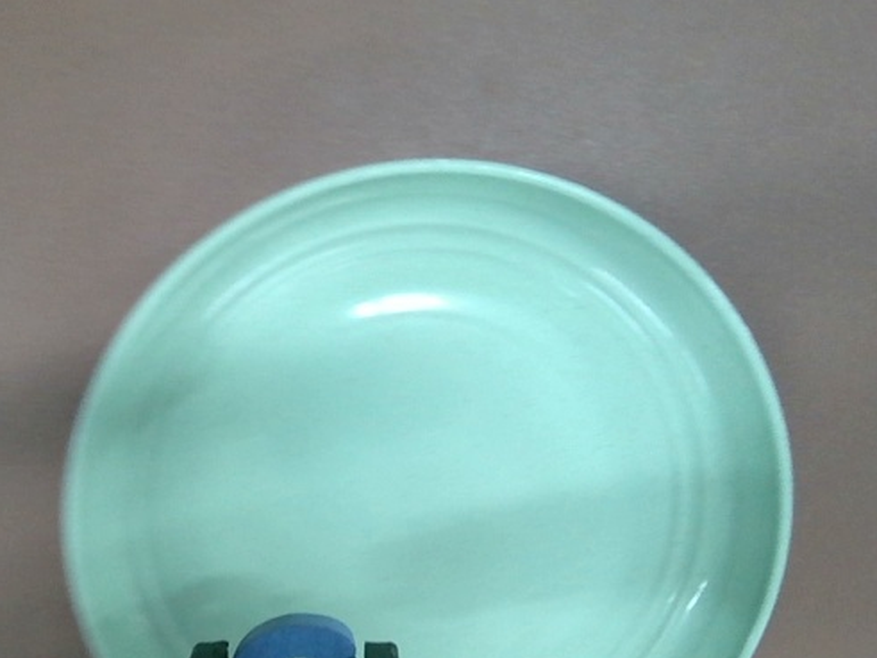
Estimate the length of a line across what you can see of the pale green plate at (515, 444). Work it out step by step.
True size ≈ 19.1 cm
Opposite edges: (83, 405), (792, 506)
Size in the image = √((792 - 83)² + (506 - 405)²) = 716 px
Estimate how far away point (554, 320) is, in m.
0.20
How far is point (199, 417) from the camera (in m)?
0.20
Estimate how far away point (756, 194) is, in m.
0.20
